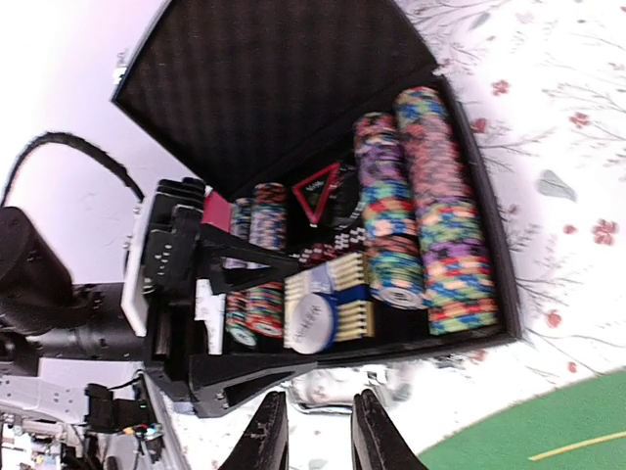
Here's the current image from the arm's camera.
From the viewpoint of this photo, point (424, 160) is 20.7 centimeters away.
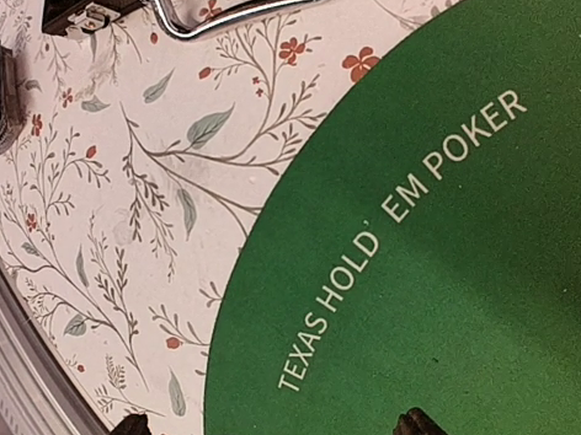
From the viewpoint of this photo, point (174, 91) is 21.6 centimeters away.
